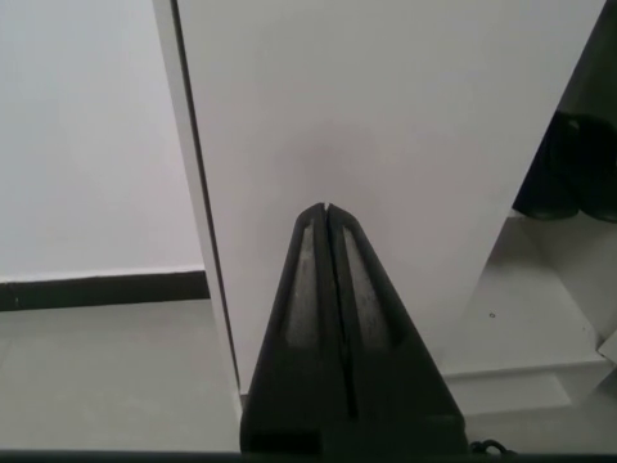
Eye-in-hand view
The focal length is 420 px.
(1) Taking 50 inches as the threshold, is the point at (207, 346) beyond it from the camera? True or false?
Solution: false
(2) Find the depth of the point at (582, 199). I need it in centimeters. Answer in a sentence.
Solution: The z-distance from the camera to the point at (582, 199) is 42.6 centimeters.
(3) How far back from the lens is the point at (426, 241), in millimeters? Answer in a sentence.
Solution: Measured from the camera, the point at (426, 241) is 342 millimeters away.
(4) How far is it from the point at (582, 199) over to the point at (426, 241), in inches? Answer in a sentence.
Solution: The actual distance between the point at (582, 199) and the point at (426, 241) is close to 7.9 inches.
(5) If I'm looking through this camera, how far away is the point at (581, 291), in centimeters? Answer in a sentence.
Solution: The range from the camera to the point at (581, 291) is 58.2 centimeters.
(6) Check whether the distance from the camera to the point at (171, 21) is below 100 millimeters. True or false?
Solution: false
